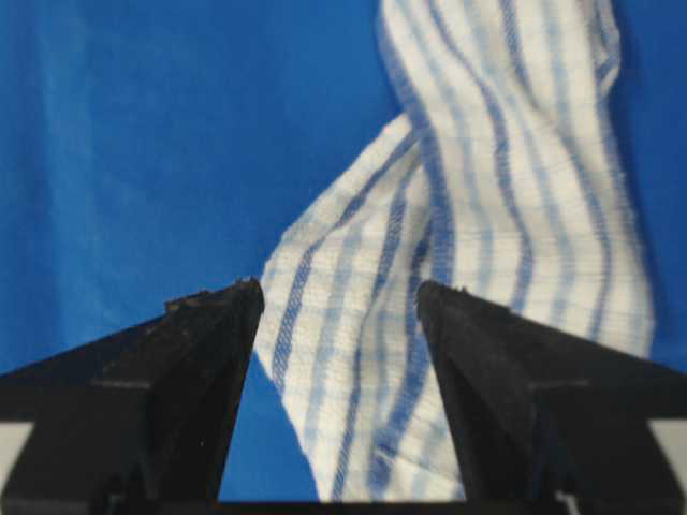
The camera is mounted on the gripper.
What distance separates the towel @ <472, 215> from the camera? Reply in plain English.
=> Its depth is about 9.1 in.
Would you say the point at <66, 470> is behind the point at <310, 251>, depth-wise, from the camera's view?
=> no
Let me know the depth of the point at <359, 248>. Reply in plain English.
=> That's 9.4 in.
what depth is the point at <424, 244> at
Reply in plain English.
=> It's 9.4 in away.
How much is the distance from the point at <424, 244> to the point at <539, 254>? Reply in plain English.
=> It's about 1.5 in.
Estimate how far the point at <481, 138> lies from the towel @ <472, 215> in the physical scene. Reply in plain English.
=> I'd say 1.0 in.
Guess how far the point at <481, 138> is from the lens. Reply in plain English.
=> 9.2 in or so.
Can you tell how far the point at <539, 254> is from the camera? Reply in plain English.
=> Roughly 9.0 in from the viewpoint.
